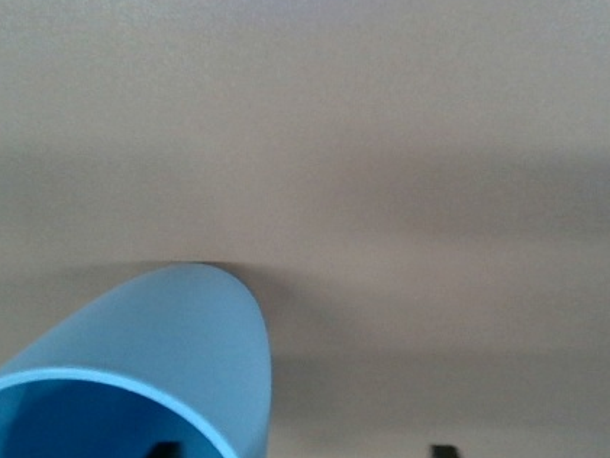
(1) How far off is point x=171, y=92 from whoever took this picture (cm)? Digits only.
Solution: 20.9
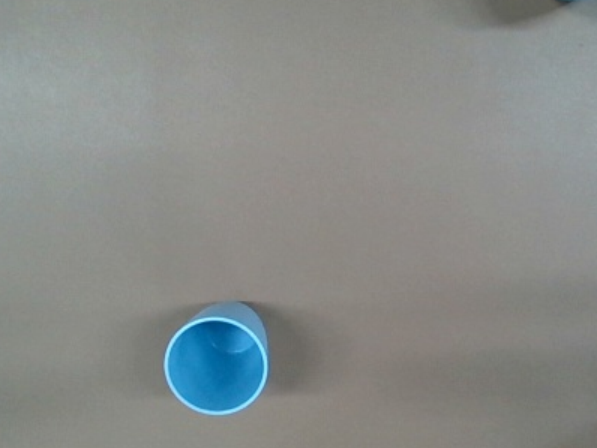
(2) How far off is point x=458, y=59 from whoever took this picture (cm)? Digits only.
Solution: 51.6
